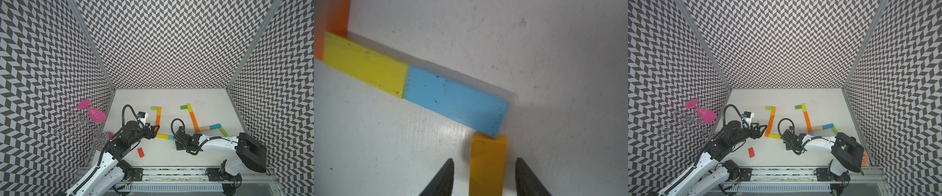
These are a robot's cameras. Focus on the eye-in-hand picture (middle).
Check the distance from my fingertips to the yellow block at pixel (365, 64). Approximately 12.7 centimetres.
Sideways adjustment for the amber block at pixel (488, 161)? 0.3 centimetres to the right.
If the gripper were to line up with the blue block at pixel (455, 101), would it shift left or right? Left.
distance from camera to the blue block at pixel (455, 101)? Approximately 8.5 centimetres.
What is the vertical displacement of the amber block at pixel (488, 161) from the gripper axis in the gripper's frame? 1.3 centimetres up.
